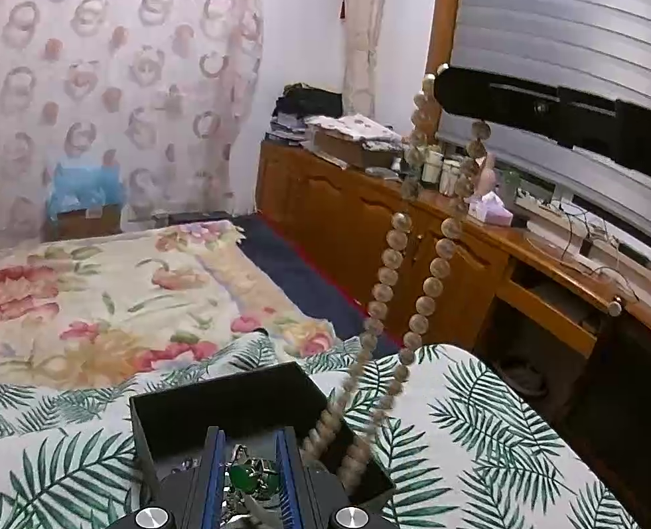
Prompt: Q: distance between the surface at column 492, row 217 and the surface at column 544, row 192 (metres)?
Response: 0.44m

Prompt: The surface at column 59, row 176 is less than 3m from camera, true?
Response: Yes

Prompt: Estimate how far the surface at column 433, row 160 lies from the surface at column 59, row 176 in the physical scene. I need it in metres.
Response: I get 1.75m.

